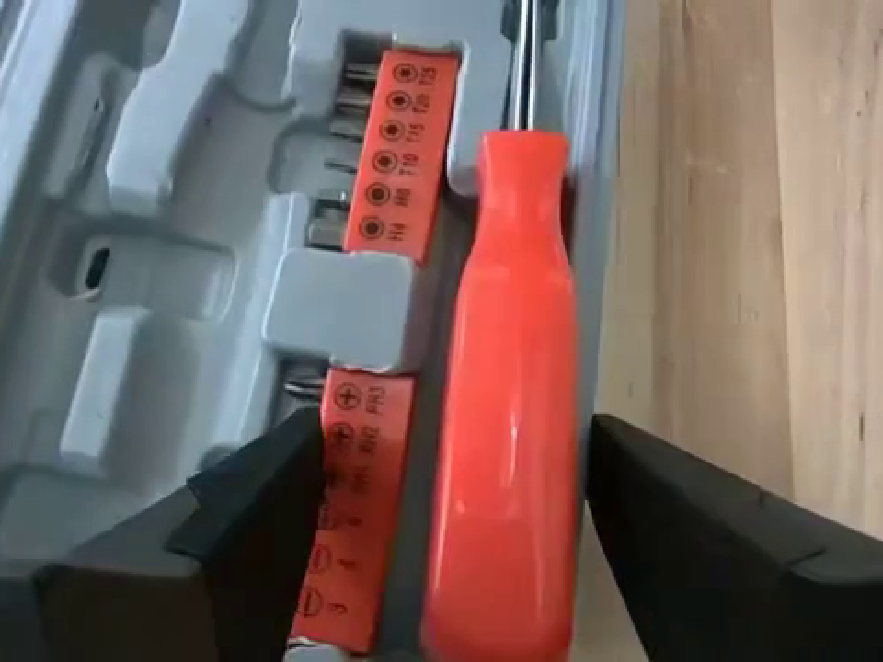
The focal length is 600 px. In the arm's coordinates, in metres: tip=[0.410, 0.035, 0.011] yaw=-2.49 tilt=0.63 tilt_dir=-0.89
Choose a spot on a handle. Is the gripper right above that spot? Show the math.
Handle: at (512, 370)
Going straight down, the gripper lands at: (451, 440)
Offset right in the picture ≈ 0.007 m
Offset up in the picture ≈ 0.007 m
Picture right, in the arm's axes = (cos(yaw), sin(yaw)) = (cos(-2.49), sin(-2.49)) = (-0.795, -0.606)
Picture up, in the arm's axes = (-sin(yaw), cos(yaw)) = (0.606, -0.795)
Move = offset right * picture right + offset up * picture up = 0.007 * (-0.795, -0.606) + 0.007 * (0.606, -0.795) = (-0.001, -0.010) m
New position = tip + move = (0.410, 0.035) + (-0.001, -0.010) = (0.409, 0.025) m
Length of the move = sqrt((-0.001)^2 + (-0.010)^2) = 0.010 m
Lined up (within 0.02 m)? 0.010 < 0.02, so yes
